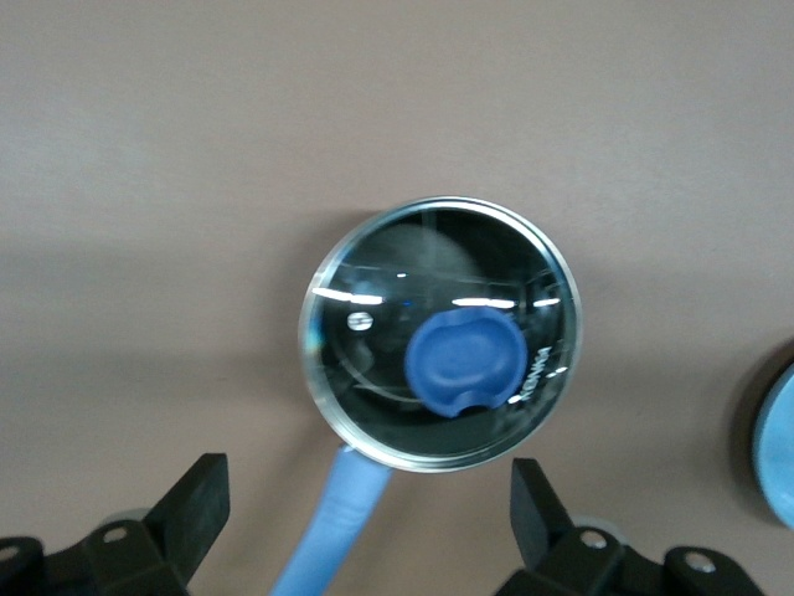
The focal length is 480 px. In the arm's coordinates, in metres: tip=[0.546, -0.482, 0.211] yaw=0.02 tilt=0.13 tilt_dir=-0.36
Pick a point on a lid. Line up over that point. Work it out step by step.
Lid: at (374, 349)
Going straight down, the gripper lands at: (358, 375)
Offset right in the image: about 0.010 m
Offset up in the image: about 0.014 m
Image right, in the arm's axes = (cos(yaw), sin(yaw)) = (cos(0.02), sin(0.02)) = (1.000, 0.020)
Image up, in the arm's axes = (-sin(yaw), cos(yaw)) = (-0.020, 1.000)
Move = offset right * image right + offset up * image up = 0.010 * (1.000, 0.020) + 0.014 * (-0.020, 1.000) = (0.010, 0.014) m
New position = tip + move = (0.546, -0.482) + (0.010, 0.014) = (0.556, -0.468) m
Length of the move = sqrt(0.010^2 + 0.014^2) = 0.017 m
Lined up already (within 0.02 m)? 0.017 < 0.02, so yes
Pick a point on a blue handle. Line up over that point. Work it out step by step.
Blue handle: at (329, 528)
Going straight down, the gripper lands at: (358, 375)
Offset right in the image: about -0.022 m
Offset up in the image: about -0.096 m
Image right, in the arm's axes = (cos(yaw), sin(yaw)) = (cos(0.02), sin(0.02)) = (1.000, 0.020)
Image up, in the arm's axes = (-sin(yaw), cos(yaw)) = (-0.020, 1.000)
Move = offset right * image right + offset up * image up = -0.022 * (1.000, 0.020) + (-0.096) * (-0.020, 1.000) = (-0.020, -0.096) m
New position = tip + move = (0.546, -0.482) + (-0.020, -0.096) = (0.526, -0.578) m
Length of the move = sqrt((-0.020)^2 + (-0.096)^2) = 0.098 m
Lined up already (within 0.02 m)? 0.098 >= 0.02, so no
